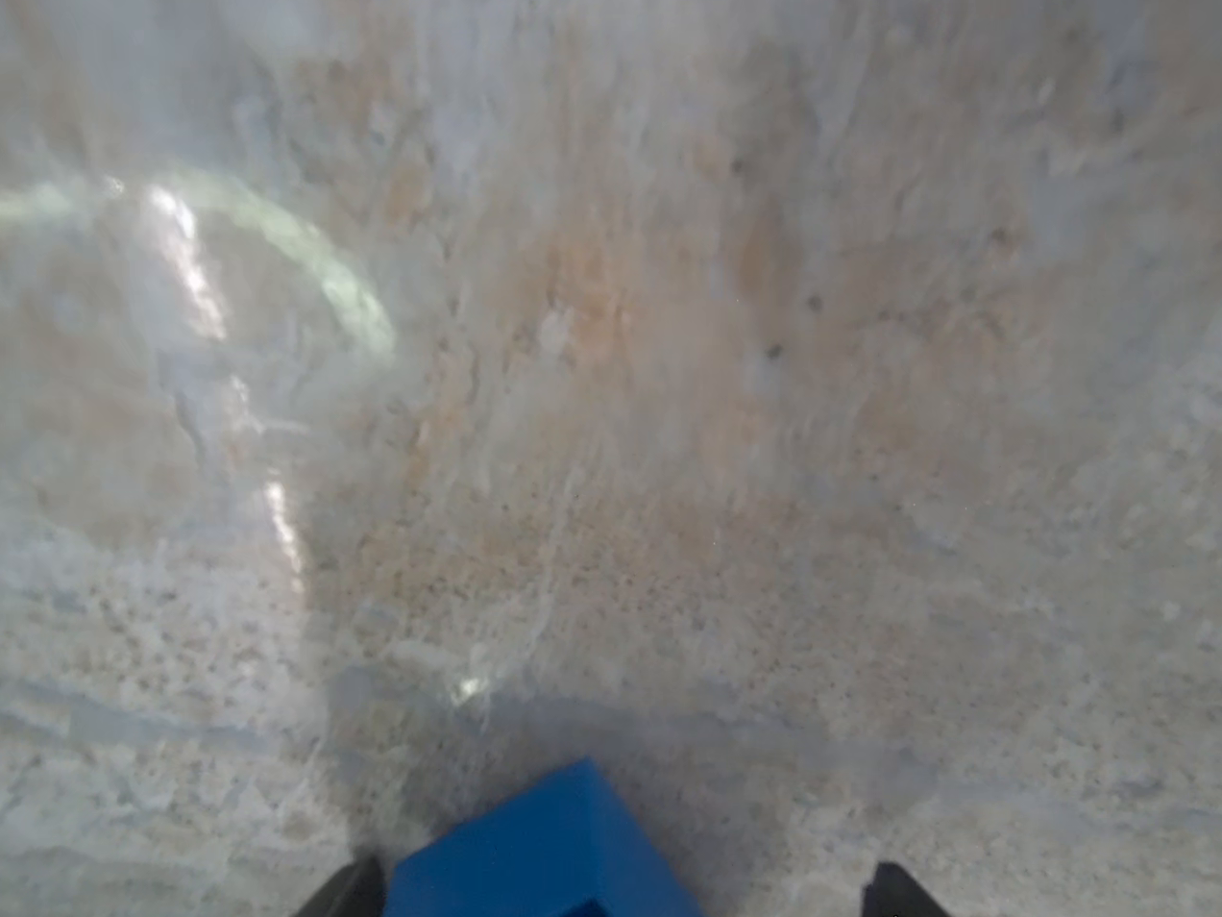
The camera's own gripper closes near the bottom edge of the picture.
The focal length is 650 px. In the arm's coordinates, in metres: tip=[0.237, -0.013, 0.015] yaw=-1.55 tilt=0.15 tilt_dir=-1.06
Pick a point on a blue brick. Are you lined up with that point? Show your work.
Blue brick: pixel (562, 897)
Going straight down, the gripper lands at: (617, 902)
Offset right in the image ≈ -0.008 m
Offset up in the image ≈ 0.019 m
Image right, in the arm's axes = (cos(yaw), sin(yaw)) = (cos(-1.55), sin(-1.55)) = (0.021, -1.000)
Image up, in the arm's axes = (-sin(yaw), cos(yaw)) = (1.000, 0.021)
Move = offset right × image right + offset up × image up = -0.008 × (0.021, -1.000) + 0.019 × (1.000, 0.021) = (0.019, 0.008) m
Goal = tip + move = (0.237, -0.013) + (0.019, 0.008) = (0.256, -0.005) m
Length of the move = √(0.019² + 0.008²) = 0.021 m
Lined up (within 0.02 m)? 0.021 ≥ 0.02, so no
